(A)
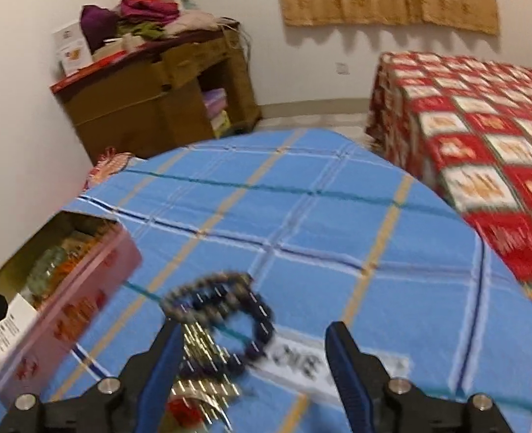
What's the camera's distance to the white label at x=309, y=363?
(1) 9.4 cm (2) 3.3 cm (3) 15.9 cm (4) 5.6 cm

(3) 15.9 cm

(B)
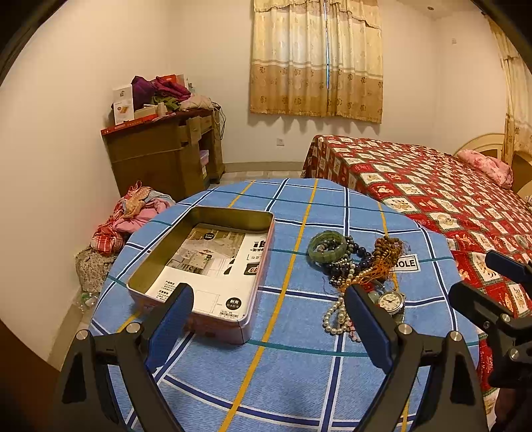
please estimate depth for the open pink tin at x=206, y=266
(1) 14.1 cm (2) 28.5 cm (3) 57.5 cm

(2) 28.5 cm

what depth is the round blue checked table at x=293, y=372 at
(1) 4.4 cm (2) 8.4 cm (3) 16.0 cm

(3) 16.0 cm

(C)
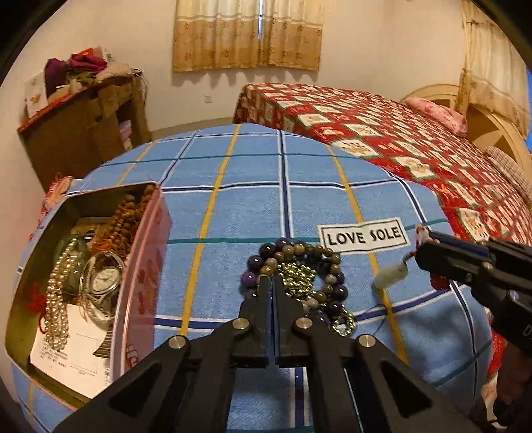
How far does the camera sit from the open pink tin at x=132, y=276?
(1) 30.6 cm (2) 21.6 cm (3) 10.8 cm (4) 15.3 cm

(3) 10.8 cm

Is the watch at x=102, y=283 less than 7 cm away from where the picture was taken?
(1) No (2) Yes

(1) No

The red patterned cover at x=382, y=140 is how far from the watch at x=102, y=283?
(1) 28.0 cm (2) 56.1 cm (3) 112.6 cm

(2) 56.1 cm

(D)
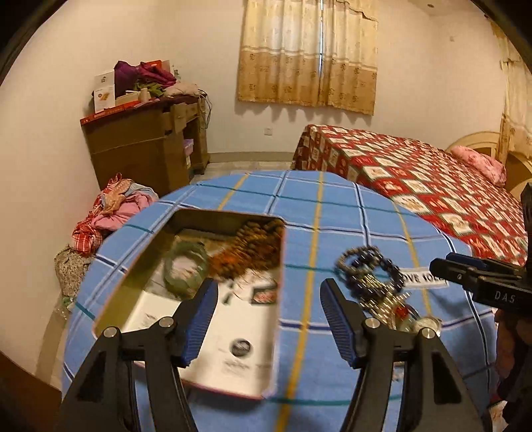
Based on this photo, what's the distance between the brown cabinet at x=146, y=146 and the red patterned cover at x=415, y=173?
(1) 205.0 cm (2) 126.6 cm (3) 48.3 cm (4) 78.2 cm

(2) 126.6 cm

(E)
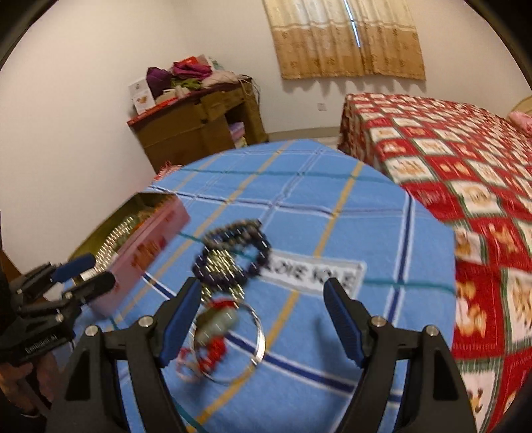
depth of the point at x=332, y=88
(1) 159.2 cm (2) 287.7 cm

(1) 159.2 cm

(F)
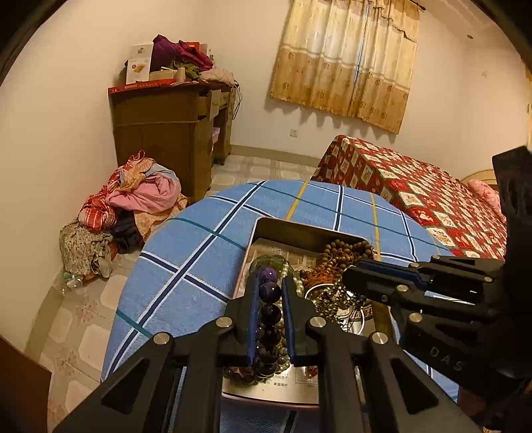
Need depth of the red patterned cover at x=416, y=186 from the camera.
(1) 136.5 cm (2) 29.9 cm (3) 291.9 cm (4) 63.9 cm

(4) 63.9 cm

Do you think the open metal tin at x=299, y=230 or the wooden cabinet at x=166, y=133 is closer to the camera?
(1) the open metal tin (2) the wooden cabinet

(1) the open metal tin

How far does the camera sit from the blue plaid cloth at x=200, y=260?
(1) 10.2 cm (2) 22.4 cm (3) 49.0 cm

(2) 22.4 cm

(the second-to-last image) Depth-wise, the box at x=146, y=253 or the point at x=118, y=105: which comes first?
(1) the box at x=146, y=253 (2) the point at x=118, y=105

(1) the box at x=146, y=253

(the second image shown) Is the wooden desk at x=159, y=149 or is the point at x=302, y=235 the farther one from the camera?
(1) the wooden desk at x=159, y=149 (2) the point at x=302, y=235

(1) the wooden desk at x=159, y=149

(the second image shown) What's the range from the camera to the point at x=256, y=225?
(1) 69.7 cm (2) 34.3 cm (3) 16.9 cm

(2) 34.3 cm

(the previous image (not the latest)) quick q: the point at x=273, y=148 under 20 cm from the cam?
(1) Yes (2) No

(2) No

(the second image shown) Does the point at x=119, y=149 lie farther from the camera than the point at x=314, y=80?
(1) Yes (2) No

(2) No

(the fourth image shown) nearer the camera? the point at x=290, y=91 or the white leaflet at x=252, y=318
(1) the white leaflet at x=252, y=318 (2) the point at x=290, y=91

(1) the white leaflet at x=252, y=318

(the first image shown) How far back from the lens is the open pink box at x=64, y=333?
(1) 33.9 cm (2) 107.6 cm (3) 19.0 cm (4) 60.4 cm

(3) 19.0 cm

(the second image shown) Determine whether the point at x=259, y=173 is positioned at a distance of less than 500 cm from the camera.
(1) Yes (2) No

(1) Yes

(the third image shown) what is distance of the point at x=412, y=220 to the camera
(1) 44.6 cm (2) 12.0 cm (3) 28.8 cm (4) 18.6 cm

(4) 18.6 cm

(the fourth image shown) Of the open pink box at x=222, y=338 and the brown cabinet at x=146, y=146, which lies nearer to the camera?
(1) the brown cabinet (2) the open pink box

(2) the open pink box

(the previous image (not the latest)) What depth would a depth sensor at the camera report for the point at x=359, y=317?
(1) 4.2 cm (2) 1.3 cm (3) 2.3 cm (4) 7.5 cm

(4) 7.5 cm

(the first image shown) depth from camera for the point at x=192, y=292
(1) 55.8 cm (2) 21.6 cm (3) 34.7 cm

(2) 21.6 cm

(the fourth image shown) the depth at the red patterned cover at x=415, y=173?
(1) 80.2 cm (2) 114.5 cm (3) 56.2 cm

(3) 56.2 cm

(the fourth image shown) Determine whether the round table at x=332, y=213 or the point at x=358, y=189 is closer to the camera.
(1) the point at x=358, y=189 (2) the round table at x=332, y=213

(2) the round table at x=332, y=213

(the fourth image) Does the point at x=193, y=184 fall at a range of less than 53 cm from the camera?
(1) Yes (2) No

(1) Yes

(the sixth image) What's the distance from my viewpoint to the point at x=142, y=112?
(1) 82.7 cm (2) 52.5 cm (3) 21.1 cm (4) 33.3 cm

(1) 82.7 cm

